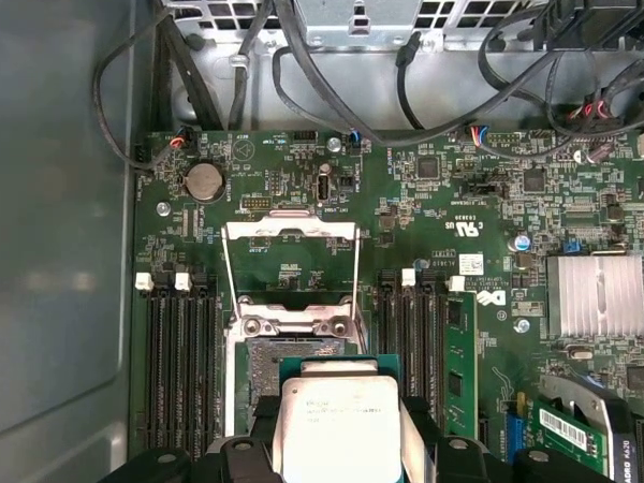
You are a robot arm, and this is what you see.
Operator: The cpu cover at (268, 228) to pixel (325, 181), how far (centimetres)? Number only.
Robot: 3.9
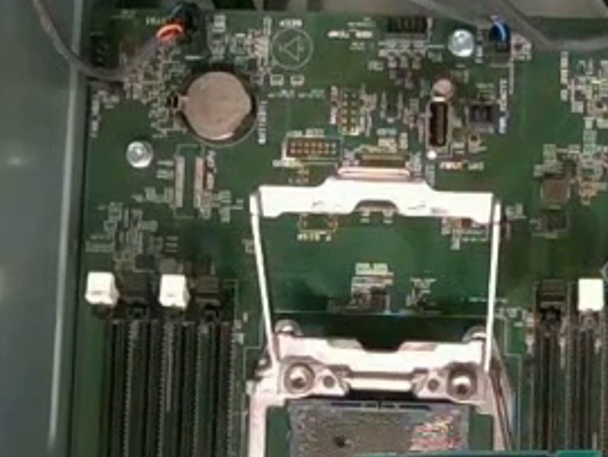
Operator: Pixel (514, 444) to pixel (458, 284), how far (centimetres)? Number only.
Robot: 4.8
